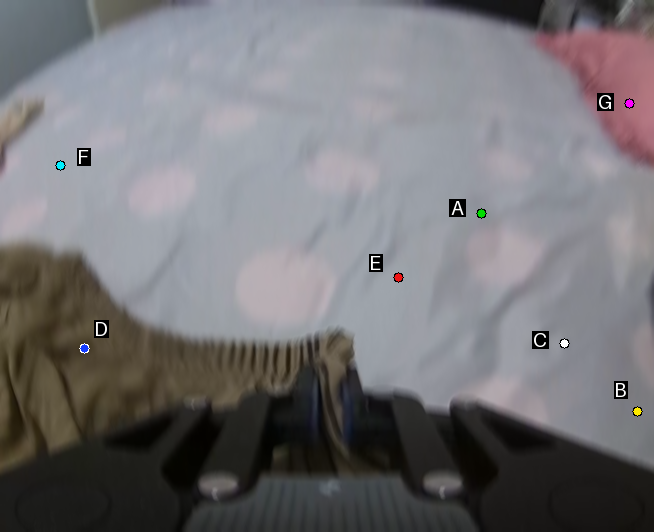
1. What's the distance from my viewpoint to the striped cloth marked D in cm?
19.1 centimeters
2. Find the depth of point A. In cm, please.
31.8 centimeters
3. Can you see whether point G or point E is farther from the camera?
point G
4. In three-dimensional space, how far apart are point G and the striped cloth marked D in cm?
77.4 centimeters
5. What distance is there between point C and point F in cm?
56.7 centimeters
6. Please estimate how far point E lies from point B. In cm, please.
21.1 centimeters
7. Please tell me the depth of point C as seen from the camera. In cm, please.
23.1 centimeters
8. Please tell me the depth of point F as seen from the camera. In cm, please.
39.1 centimeters
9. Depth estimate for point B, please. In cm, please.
19.1 centimeters
